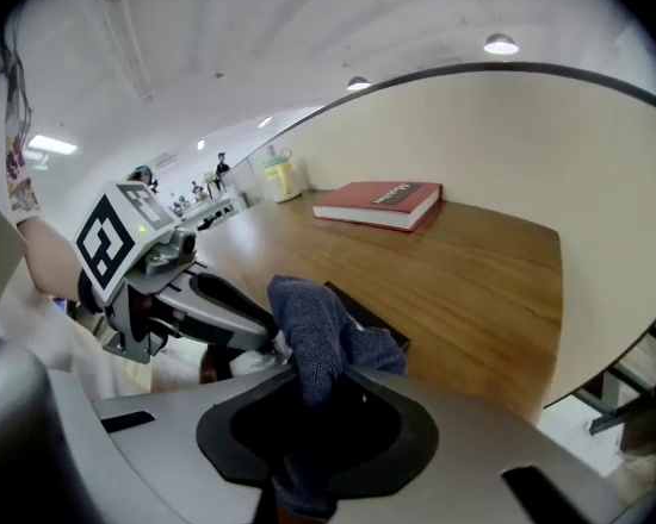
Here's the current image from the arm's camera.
What distance separates the cloth @ (319, 325) from the camera?
Options: 2.7 cm | 9.9 cm | 1.4 cm | 5.2 cm
Answer: 9.9 cm
I want the one farther from the camera, pixel (253, 328) or pixel (227, 180).
Options: pixel (253, 328) | pixel (227, 180)
Answer: pixel (227, 180)
Estimate how far from the lens pixel (350, 222) is.
Options: 21.9 cm | 36.6 cm
Answer: 36.6 cm
Which lies at a shorter distance from the camera: pixel (413, 209) or pixel (174, 154)?
Options: pixel (174, 154) | pixel (413, 209)
Answer: pixel (413, 209)
I'd like the distance from the camera to pixel (249, 310).
Options: 11.8 cm | 38.3 cm | 25.8 cm | 17.4 cm
Answer: 17.4 cm
What's the distance to pixel (482, 235) from the camera position?
Options: 47.0 cm | 22.8 cm
Answer: 22.8 cm
